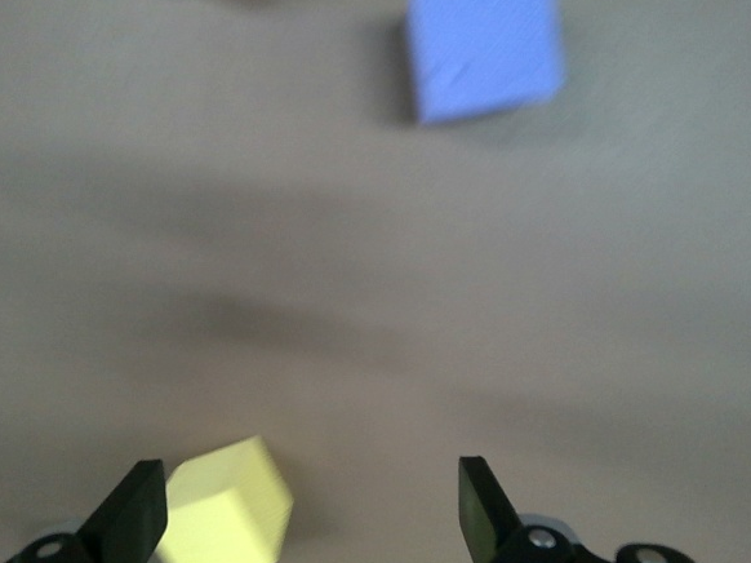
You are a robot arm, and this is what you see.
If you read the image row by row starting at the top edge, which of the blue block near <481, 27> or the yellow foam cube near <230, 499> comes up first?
The blue block.
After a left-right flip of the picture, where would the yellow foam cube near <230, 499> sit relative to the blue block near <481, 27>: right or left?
Right.
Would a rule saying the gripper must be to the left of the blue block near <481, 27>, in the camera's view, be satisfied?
Yes.
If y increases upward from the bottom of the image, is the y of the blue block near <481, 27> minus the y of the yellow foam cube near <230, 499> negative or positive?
Positive.
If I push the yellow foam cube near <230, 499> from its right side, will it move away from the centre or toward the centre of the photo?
Away from the centre.
